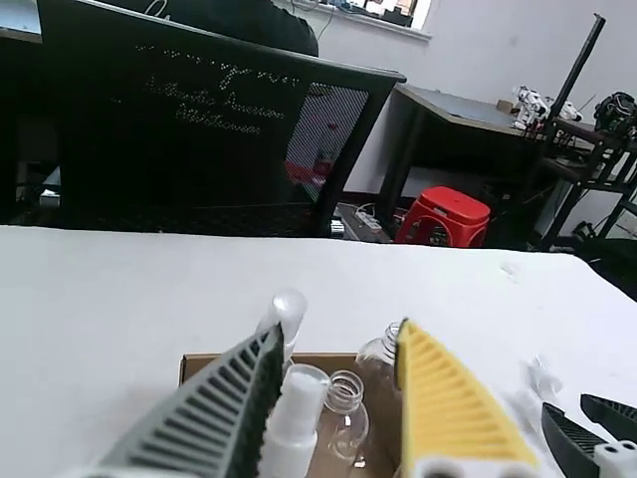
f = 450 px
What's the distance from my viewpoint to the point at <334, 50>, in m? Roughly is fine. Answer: 2.33 metres
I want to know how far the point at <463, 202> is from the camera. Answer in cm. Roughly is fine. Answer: 221 centimetres
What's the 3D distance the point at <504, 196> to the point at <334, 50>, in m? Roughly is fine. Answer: 1.29 metres
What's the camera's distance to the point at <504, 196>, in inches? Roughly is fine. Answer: 105 inches
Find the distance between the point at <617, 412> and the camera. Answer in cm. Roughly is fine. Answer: 28 centimetres
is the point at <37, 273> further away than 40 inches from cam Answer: no
